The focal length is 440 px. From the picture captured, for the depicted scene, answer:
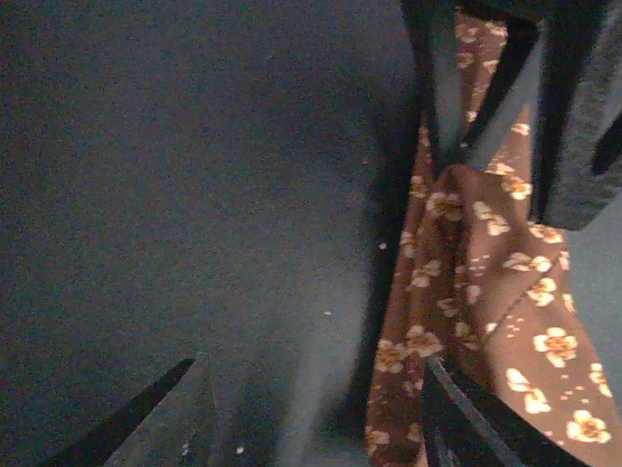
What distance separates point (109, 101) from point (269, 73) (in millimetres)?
58

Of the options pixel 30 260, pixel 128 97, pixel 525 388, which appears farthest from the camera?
pixel 128 97

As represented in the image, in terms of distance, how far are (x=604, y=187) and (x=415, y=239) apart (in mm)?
58

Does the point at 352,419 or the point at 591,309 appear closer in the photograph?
the point at 352,419

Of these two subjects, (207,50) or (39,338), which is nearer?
(39,338)

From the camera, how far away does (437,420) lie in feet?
0.289

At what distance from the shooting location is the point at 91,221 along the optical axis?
5.39 inches

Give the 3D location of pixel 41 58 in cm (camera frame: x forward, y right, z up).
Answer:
(14.9, -9.2, 6.0)

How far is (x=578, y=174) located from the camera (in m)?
0.104

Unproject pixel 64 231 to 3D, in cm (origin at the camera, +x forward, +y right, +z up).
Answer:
(13.4, -7.6, 0.1)

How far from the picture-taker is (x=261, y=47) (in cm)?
16.9

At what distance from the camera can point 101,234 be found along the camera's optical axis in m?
0.136

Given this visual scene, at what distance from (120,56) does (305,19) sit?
0.241ft

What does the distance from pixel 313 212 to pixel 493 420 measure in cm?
9.9

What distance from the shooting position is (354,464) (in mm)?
131

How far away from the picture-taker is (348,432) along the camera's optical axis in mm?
134

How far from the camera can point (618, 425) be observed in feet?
0.356

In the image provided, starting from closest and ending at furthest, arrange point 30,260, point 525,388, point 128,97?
point 525,388, point 30,260, point 128,97

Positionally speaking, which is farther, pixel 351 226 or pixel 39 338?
pixel 351 226

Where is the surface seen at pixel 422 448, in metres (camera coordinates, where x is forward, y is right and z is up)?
(0.104, 0.027, -0.051)

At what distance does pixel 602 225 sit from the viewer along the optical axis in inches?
6.96

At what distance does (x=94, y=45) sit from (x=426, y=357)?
5.93 inches
